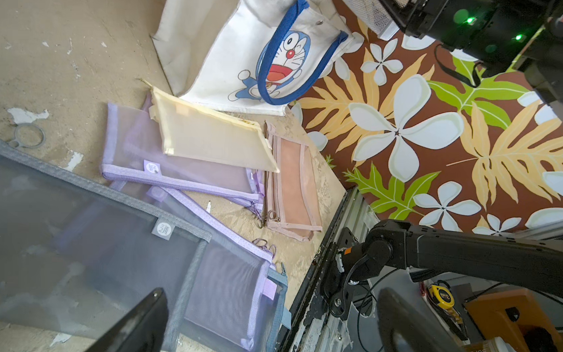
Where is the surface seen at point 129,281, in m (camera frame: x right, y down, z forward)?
(-0.151, 0.098, 0.218)

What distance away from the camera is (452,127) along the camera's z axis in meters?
0.563

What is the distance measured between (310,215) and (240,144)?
18.3 cm

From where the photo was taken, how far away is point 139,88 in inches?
13.31

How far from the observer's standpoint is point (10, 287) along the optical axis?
171 millimetres

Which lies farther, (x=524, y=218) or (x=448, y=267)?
(x=524, y=218)

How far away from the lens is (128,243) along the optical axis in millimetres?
227

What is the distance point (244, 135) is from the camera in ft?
1.383

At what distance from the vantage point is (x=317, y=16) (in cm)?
34.4

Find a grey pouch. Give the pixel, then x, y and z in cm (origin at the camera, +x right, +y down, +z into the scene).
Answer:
(57, 226), at (-21.2, 4.5, 20.5)

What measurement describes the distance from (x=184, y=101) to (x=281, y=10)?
0.628 ft

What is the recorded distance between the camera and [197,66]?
346mm

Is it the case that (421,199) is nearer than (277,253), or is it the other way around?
(277,253)

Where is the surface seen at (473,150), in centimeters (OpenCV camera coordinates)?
(46.4, -5.7, 56.0)

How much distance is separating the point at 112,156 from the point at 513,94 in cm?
73.9

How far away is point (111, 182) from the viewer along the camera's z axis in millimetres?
253

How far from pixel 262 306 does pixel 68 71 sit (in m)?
0.376

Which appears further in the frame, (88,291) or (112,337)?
(88,291)
